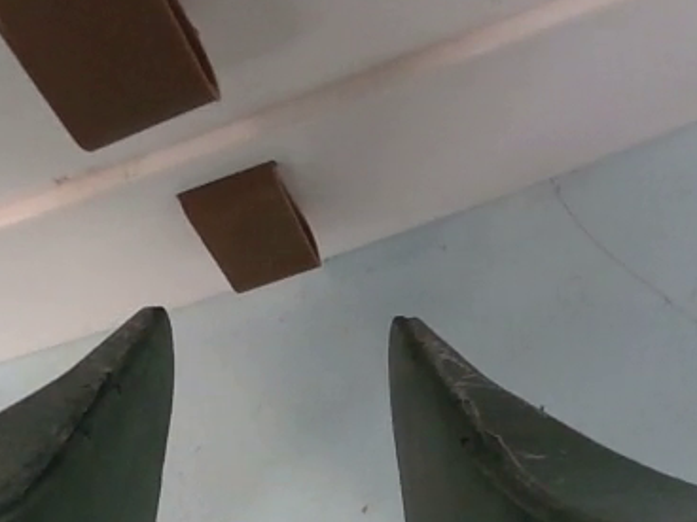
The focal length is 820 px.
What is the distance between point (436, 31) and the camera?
0.438 feet

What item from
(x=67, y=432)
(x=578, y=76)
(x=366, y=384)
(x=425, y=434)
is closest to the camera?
(x=67, y=432)

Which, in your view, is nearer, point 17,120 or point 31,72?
point 31,72

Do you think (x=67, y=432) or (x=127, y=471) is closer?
(x=67, y=432)

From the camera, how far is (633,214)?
20.6cm

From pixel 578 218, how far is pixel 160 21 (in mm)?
137

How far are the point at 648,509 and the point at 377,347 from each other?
139 millimetres

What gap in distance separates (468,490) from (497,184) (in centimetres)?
12.5

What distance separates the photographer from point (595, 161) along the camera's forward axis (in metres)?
0.210

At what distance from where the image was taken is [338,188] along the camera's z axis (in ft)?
0.573

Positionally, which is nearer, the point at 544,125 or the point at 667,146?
the point at 544,125

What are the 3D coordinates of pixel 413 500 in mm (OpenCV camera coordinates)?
(9, 36, 123)

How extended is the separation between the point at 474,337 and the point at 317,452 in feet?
0.157

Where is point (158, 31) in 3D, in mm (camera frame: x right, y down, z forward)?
(-24, -29, 99)

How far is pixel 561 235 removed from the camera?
0.207 m

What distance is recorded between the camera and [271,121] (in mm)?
143

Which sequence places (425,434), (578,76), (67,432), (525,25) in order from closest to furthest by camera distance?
(67,432)
(425,434)
(525,25)
(578,76)

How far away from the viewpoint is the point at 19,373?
0.221 metres

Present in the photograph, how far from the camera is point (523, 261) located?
0.678 ft

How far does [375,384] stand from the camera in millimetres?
204

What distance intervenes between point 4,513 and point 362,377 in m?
0.143

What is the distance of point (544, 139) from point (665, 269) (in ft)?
0.153

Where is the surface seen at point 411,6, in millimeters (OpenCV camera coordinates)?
(10, -39, 126)
